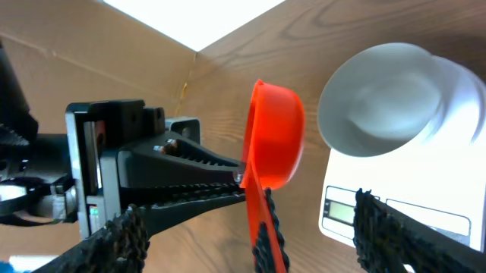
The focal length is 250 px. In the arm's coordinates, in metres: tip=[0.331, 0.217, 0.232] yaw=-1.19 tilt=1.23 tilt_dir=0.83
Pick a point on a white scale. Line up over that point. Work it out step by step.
White scale: pixel (426, 178)
Going straight down, the gripper lands at: (446, 267)
Gap right in the image ≈ 0.019 m (as if seen from straight overhead; perspective puts the point's pixel left of the landing spot)
Gap up in the image ≈ 0.072 m
Image right, in the arm's axes = (cos(yaw), sin(yaw)) = (cos(-1.19), sin(-1.19)) = (0.372, -0.928)
Image up, in the arm's axes = (-sin(yaw), cos(yaw)) = (0.928, 0.372)
Move = gap right × image right + gap up × image up = 0.019 × (0.372, -0.928) + 0.072 × (0.928, 0.372) = (0.074, 0.009) m
New position = tip + move = (0.331, 0.217) + (0.074, 0.009) = (0.405, 0.226) m
Length of the move = √(0.074² + 0.009²) = 0.075 m
Lined up to begin with (within 0.02 m)? 0.075 ≥ 0.02, so no
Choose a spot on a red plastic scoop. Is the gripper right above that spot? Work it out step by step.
Red plastic scoop: pixel (276, 123)
Going straight down, the gripper lands at: (446, 267)
Gap right in the image ≈ 0.009 m (as if seen from straight overhead; perspective puts the point's pixel left of the landing spot)
Gap up in the image ≈ 0.051 m
Image right, in the arm's axes = (cos(yaw), sin(yaw)) = (cos(-1.19), sin(-1.19)) = (0.372, -0.928)
Image up, in the arm's axes = (-sin(yaw), cos(yaw)) = (0.928, 0.372)
Move = gap right × image right + gap up × image up = 0.009 × (0.372, -0.928) + 0.051 × (0.928, 0.372) = (0.051, 0.011) m
New position = tip + move = (0.331, 0.217) + (0.051, 0.011) = (0.382, 0.228) m
Length of the move = √(0.051² + 0.011²) = 0.052 m
Lined up (within 0.02 m)? 0.052 ≥ 0.02, so no
